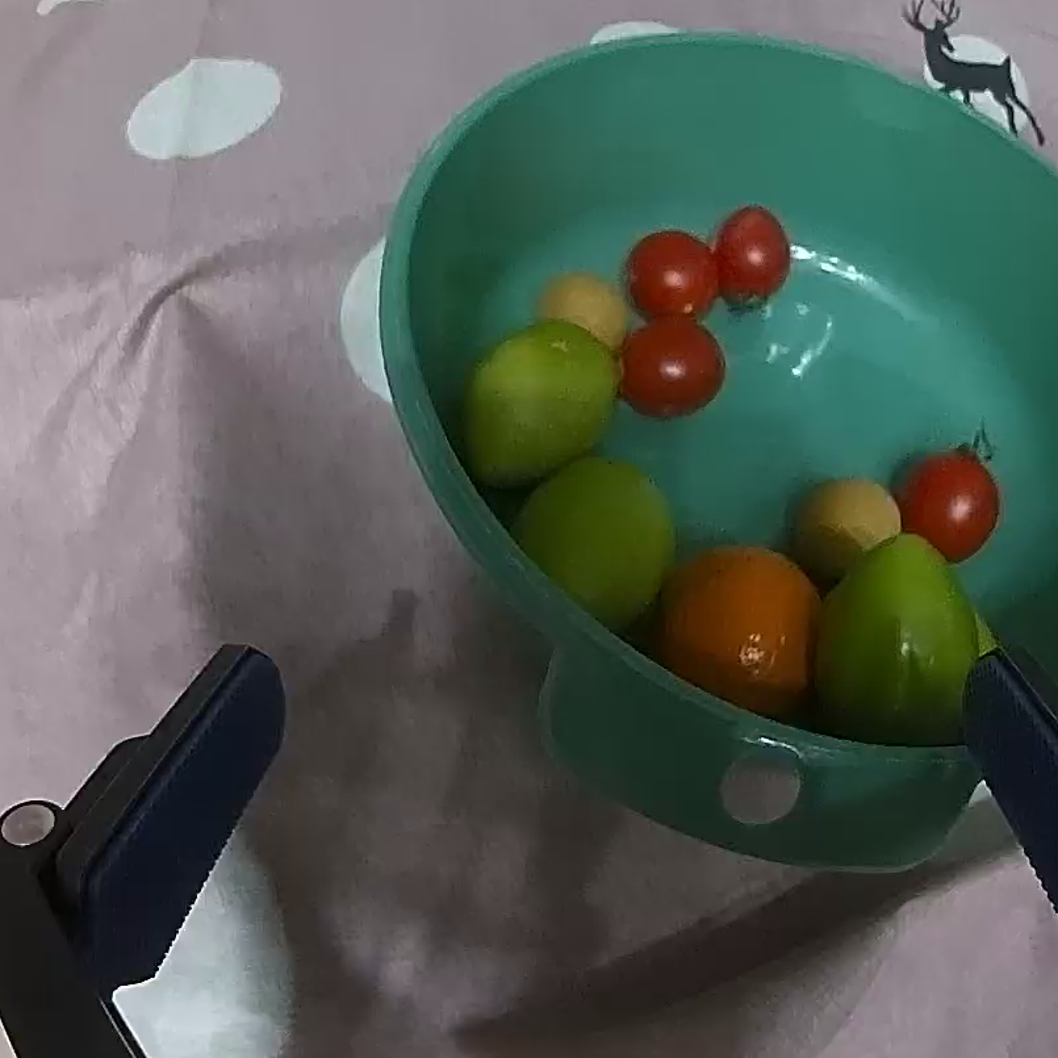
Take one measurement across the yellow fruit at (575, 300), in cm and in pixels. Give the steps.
Actual span ≈ 2.6 cm
Edges: (546, 287), (629, 324)
Span in pixels = √((629 − 546)² + (324 − 287)²) = 91 px
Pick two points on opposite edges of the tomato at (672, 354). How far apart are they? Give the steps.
Actual span ≈ 2.8 cm
Edges: (672, 317), (672, 417)
Span in pixels = 417 − 317 = 100 px
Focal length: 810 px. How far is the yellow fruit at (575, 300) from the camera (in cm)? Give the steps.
Depth = focal length × actual span ÷ span in pixels = 810 × 2.6 ÷ 91 = 23.1 cm
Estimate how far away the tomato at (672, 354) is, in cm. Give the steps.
Depth = focal length × actual span ÷ span in pixels = 810 × 2.8 ÷ 100 = 22.7 cm
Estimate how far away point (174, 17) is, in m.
0.31
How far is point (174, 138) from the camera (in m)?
0.27
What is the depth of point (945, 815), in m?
0.11
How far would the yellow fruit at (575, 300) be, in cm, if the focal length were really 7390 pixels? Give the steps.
Depth = focal length × actual span ÷ span in pixels = 7390 × 2.6 ÷ 91 = 211.1 cm
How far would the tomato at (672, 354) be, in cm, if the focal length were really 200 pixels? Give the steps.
Depth = focal length × actual span ÷ span in pixels = 200 × 2.8 ÷ 100 = 5.6 cm
